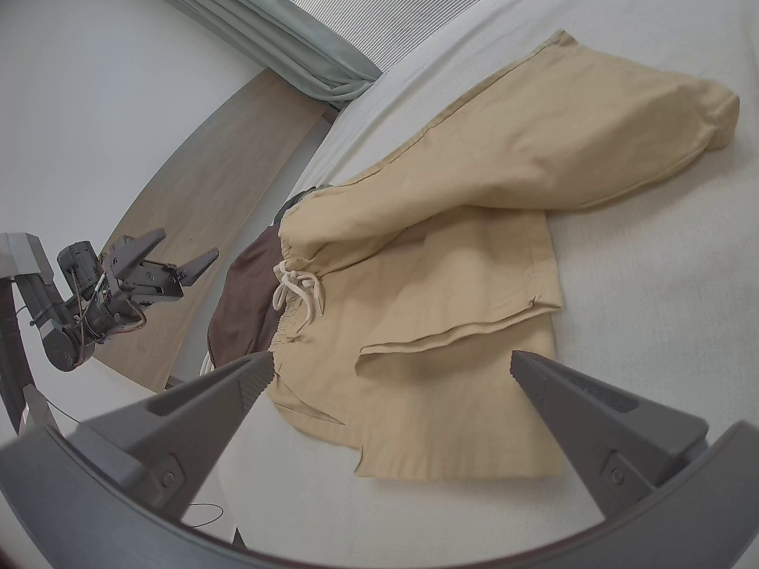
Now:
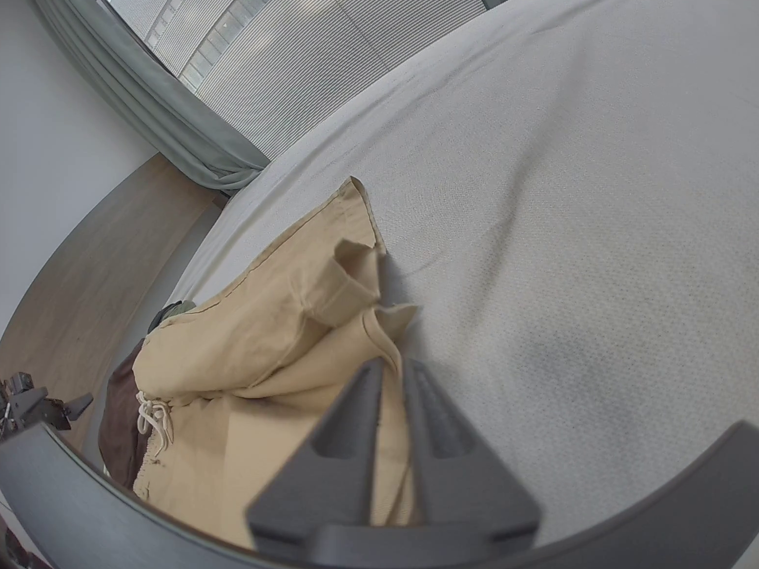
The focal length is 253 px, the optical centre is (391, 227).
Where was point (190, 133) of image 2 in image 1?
[300, 46]
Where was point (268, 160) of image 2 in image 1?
[380, 71]
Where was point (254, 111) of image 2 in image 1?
[365, 22]
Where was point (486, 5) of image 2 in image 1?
out of view
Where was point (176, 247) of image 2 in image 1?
[290, 155]
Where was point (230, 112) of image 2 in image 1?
[339, 24]
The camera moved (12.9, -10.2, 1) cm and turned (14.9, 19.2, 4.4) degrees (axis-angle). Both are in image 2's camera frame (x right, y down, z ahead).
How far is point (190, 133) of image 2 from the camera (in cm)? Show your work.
In image 1: (300, 46)
Lens distortion: too large to triangulate
Depth by eye ~ 96.0 cm
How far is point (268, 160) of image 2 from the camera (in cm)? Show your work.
In image 1: (380, 71)
Lens distortion: too large to triangulate
Depth by eye ~ 121.0 cm
